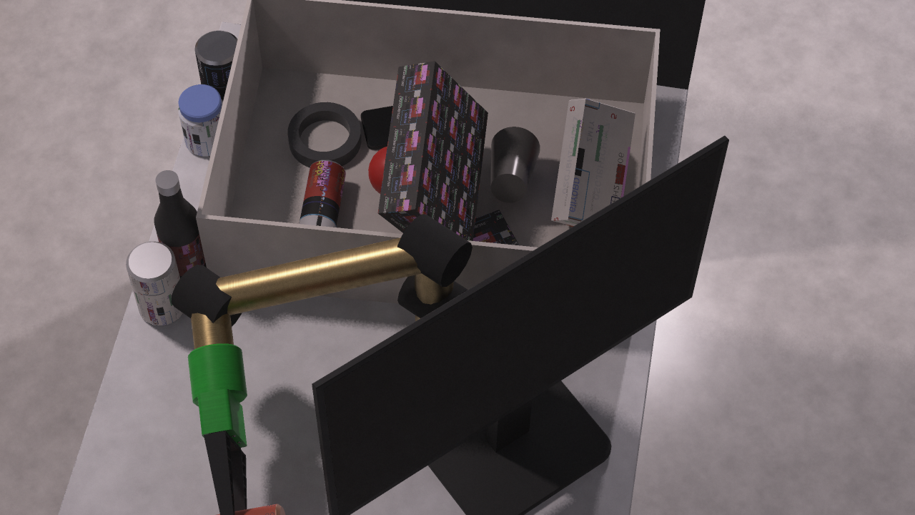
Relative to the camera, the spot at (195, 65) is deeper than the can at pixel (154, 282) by 1.5 metres.
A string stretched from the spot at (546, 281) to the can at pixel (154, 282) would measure 0.6 metres.
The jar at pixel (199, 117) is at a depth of 2.5 metres.
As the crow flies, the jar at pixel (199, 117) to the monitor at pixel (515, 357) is 0.7 metres.
